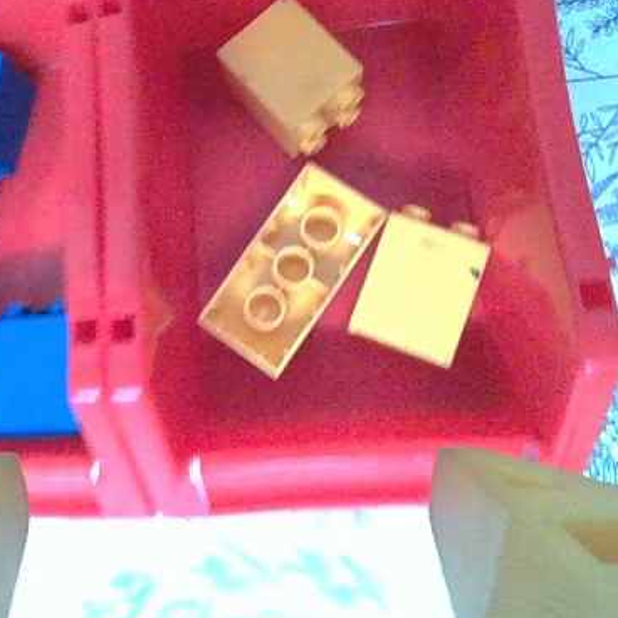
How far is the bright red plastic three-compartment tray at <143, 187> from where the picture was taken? 17.4 cm
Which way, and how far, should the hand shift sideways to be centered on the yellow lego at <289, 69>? right 2.2 cm
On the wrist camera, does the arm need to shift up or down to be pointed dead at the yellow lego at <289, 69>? up
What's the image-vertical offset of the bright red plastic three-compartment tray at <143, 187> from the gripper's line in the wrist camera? up 0.9 cm
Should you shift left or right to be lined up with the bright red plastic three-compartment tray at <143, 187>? left
